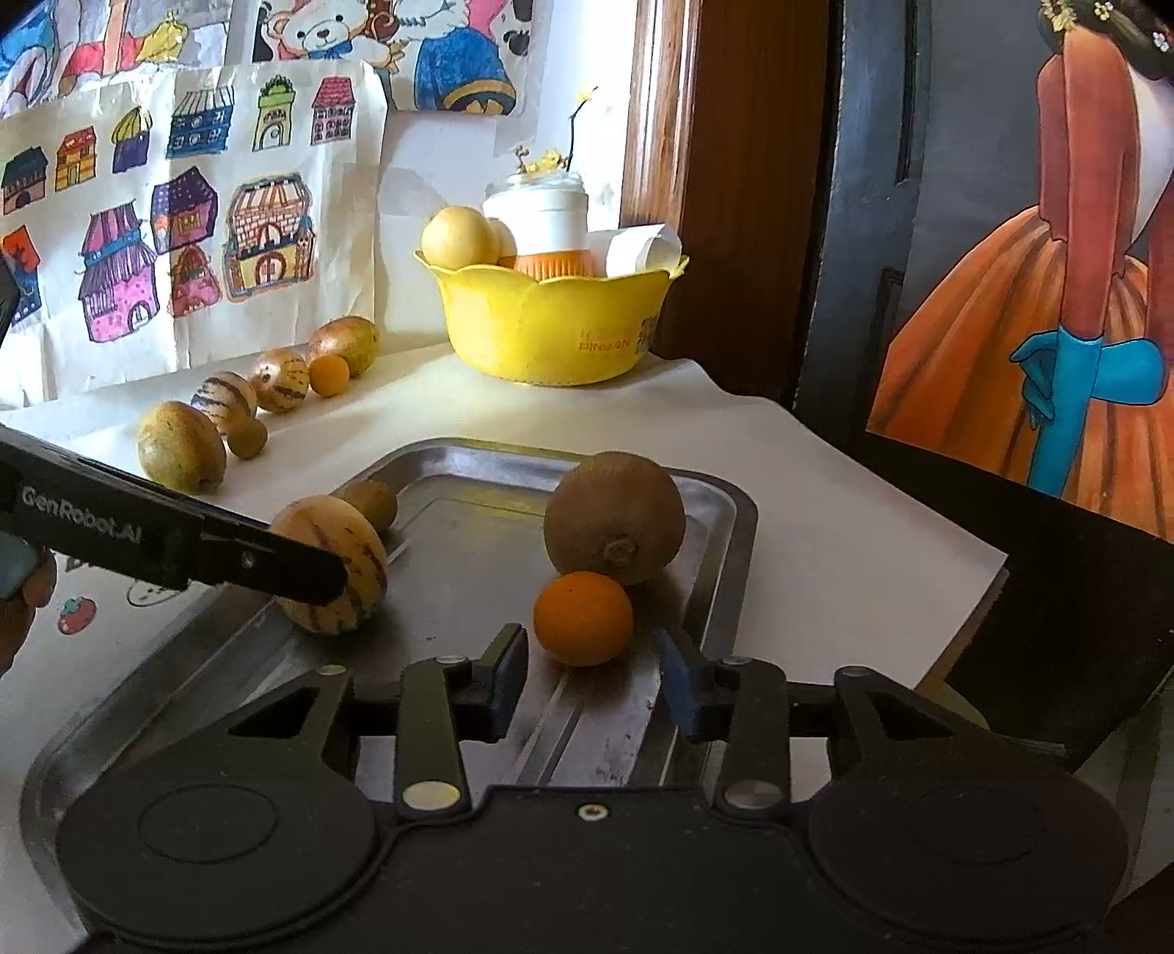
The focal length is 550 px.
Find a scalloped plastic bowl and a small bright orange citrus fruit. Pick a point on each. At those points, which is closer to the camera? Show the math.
Scalloped plastic bowl: at (551, 323), depth ≈ 35.8 cm
Small bright orange citrus fruit: at (582, 618), depth ≈ 17.1 cm
Comparison: 17.1 < 35.8
Closer to the camera: small bright orange citrus fruit
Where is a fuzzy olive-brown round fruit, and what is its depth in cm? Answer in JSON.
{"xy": [615, 517], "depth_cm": 19.3}
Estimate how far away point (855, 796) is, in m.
0.053
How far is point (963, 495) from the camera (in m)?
0.601
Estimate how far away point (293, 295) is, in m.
0.392
